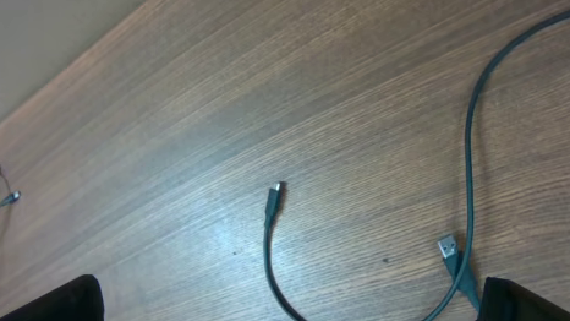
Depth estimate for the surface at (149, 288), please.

42.6 centimetres

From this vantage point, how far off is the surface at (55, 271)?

51.1 centimetres

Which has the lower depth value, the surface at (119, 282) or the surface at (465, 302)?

the surface at (465, 302)

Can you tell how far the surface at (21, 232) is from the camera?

55.7 centimetres

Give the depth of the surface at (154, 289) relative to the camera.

42.3 centimetres

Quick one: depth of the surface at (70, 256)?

49.9 centimetres

